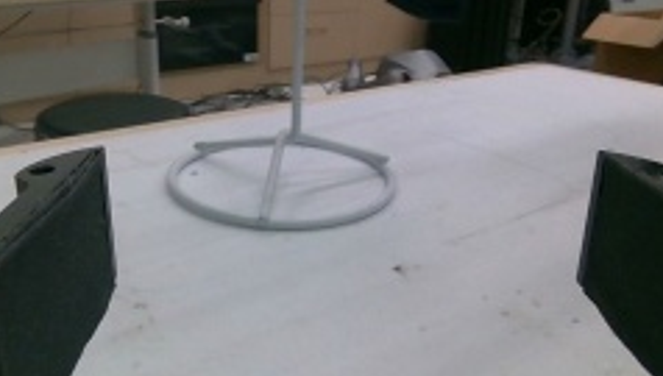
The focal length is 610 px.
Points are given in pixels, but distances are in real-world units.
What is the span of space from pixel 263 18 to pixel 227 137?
8.588 feet

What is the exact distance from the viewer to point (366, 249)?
295 millimetres

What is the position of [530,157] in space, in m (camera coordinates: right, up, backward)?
(0.136, 0.022, -0.426)

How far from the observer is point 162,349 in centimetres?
21.9

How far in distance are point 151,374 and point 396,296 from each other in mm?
105

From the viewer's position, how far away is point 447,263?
0.29m

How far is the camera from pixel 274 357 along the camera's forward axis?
0.719ft

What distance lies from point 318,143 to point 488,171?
0.11 meters

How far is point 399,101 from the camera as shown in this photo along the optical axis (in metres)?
0.55

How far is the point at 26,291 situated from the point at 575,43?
12.974 feet

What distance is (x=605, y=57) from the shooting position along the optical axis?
2238 mm

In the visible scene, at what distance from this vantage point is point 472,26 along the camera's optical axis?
1551mm

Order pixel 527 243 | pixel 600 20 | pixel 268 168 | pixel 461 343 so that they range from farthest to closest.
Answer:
pixel 600 20
pixel 268 168
pixel 527 243
pixel 461 343

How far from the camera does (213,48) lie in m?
2.85

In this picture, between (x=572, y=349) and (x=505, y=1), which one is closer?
(x=572, y=349)

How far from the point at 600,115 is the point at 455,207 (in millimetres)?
259

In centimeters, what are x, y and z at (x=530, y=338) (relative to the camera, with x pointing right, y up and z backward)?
(7.5, -5.7, -23.9)

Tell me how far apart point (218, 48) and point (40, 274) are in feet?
9.60

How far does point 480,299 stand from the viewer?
0.26 metres

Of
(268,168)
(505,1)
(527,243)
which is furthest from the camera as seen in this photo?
(505,1)

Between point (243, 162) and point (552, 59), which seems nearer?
point (243, 162)

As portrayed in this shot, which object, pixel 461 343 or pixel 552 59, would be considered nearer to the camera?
pixel 461 343

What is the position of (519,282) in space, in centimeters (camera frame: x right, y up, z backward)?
(8.2, -4.1, -27.5)
